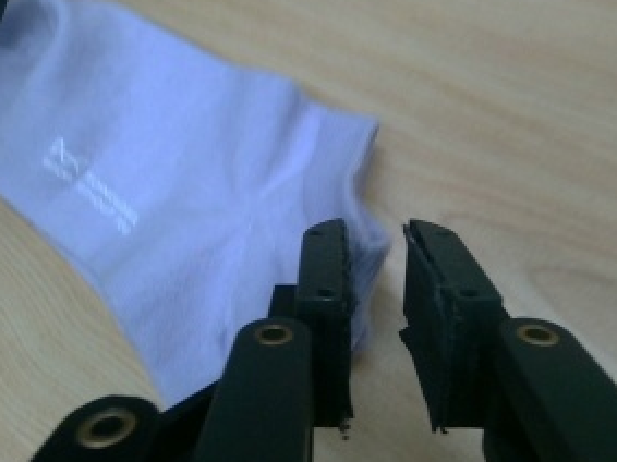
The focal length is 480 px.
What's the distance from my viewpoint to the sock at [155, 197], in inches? About 5.6 inches.
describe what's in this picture A black two-jaw gripper is positioned at the edge of a pale lavender sock lying on a light wood-grain surface.
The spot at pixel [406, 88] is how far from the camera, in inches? About 6.2 inches from the camera.
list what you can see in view A light purple sock, a wood-look surface and the black gripper jaws.
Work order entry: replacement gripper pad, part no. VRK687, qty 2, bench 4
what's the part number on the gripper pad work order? The part number is VRK687.
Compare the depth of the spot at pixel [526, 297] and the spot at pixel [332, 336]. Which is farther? The spot at pixel [526, 297], it's more distant.
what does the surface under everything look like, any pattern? It has a light tan wood-grain pattern.
